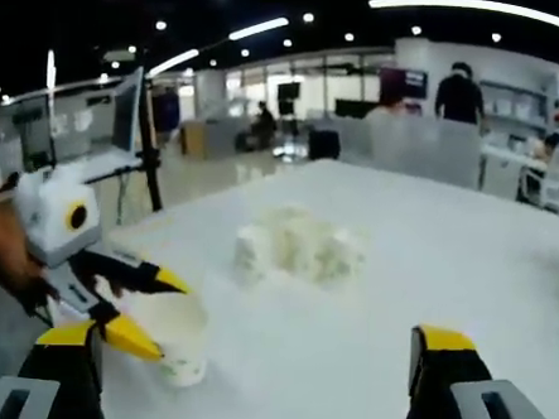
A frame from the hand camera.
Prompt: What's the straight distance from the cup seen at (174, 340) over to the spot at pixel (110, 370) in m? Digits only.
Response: 0.15

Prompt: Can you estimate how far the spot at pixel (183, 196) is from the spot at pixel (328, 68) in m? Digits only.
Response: 4.27

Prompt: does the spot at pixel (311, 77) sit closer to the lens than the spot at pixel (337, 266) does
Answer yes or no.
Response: No

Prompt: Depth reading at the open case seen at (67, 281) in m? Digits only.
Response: Can't see any open case

